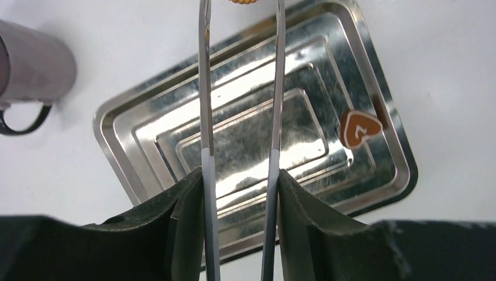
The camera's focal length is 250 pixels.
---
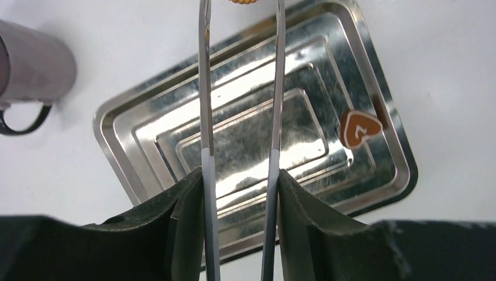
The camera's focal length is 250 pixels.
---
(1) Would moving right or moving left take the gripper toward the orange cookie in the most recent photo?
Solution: right
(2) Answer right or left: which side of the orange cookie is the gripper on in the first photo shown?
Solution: left
